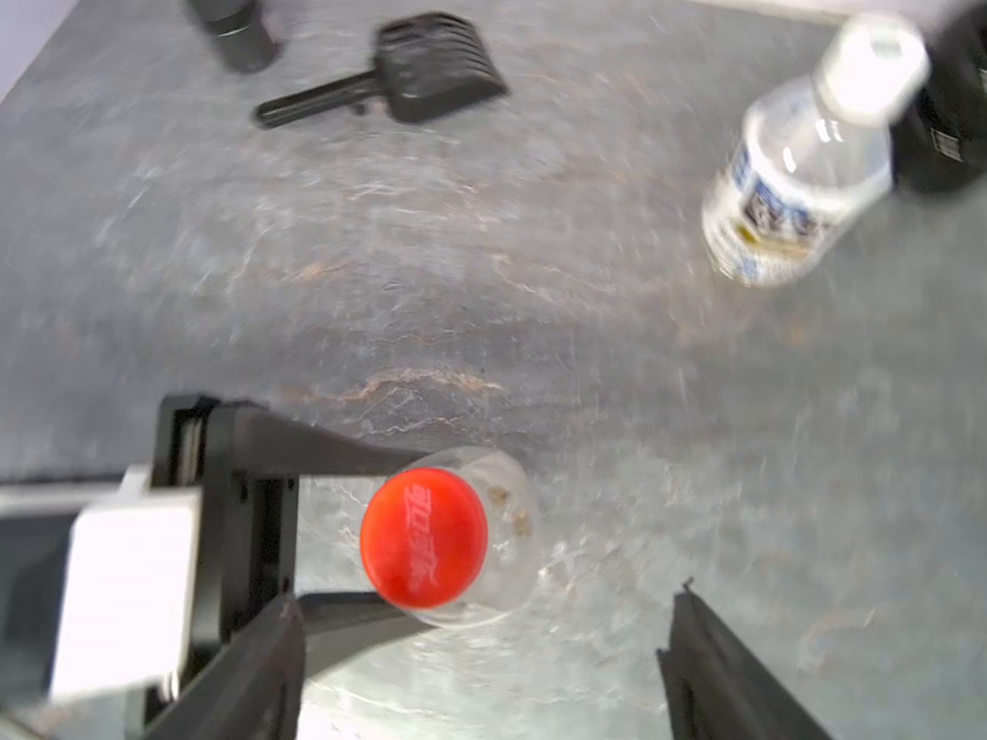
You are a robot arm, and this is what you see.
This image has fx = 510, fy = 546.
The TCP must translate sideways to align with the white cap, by 14.5 centimeters to the right.
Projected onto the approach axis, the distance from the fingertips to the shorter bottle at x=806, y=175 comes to 16.6 centimeters.
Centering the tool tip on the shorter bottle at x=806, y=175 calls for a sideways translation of 13.9 centimeters to the right.
